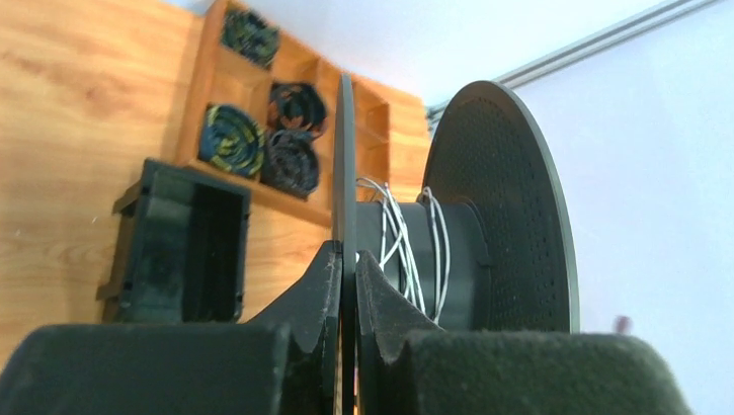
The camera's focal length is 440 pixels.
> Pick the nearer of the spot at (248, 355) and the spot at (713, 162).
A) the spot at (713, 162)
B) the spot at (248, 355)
B) the spot at (248, 355)
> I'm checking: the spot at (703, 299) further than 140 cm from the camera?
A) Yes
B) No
B) No
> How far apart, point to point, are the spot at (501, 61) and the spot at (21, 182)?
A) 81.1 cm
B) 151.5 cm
A) 81.1 cm
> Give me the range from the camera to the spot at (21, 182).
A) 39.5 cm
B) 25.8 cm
A) 39.5 cm
